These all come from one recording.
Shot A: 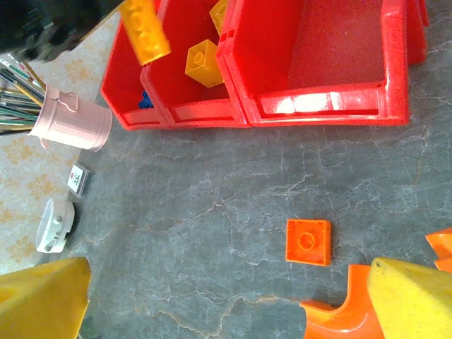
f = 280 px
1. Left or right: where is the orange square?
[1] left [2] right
[2] right
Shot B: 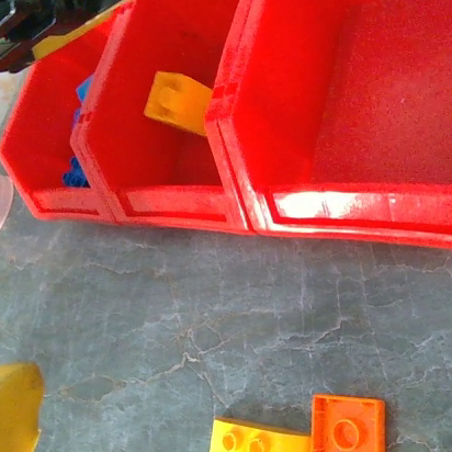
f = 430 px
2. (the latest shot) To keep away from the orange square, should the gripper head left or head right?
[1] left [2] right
[1] left
